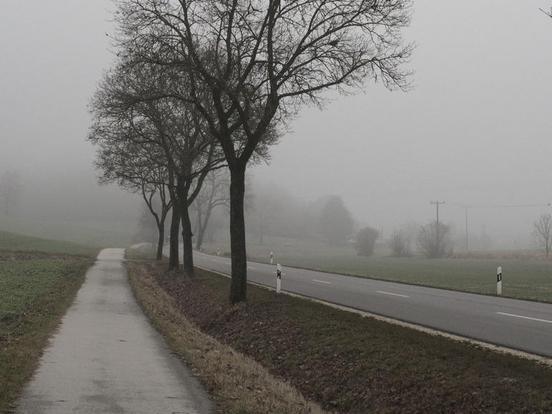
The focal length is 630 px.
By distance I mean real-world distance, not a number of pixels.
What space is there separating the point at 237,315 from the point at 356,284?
31.8 feet

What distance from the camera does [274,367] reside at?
1266cm

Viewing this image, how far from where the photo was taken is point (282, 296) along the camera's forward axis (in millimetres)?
19889

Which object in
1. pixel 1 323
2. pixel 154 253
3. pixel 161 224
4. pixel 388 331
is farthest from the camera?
pixel 154 253

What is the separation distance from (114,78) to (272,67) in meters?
13.5

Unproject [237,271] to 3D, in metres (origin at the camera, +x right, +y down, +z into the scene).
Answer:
(-1.14, 1.92, 19.05)

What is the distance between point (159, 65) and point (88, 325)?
24.9 ft

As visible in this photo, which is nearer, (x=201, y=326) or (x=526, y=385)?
(x=526, y=385)

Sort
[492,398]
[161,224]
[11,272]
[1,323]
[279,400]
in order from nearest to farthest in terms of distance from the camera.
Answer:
[492,398], [279,400], [1,323], [11,272], [161,224]

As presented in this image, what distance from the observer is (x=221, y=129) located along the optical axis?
19790mm

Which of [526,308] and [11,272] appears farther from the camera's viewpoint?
[11,272]

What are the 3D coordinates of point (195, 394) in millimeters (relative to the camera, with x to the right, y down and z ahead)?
(-1165, 2700, 9280)

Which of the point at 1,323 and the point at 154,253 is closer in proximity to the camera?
the point at 1,323

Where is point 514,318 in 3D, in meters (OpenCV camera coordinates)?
(5.79, 2.69, 15.40)

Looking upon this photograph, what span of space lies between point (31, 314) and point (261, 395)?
10.2m

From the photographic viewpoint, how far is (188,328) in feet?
56.3

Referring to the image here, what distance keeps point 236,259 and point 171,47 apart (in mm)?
6473

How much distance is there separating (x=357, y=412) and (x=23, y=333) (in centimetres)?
804

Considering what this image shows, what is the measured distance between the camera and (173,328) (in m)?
16.1

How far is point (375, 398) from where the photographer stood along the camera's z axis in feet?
30.3

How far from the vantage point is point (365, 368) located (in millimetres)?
10526

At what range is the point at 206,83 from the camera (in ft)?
61.6

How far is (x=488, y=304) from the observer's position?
1880cm
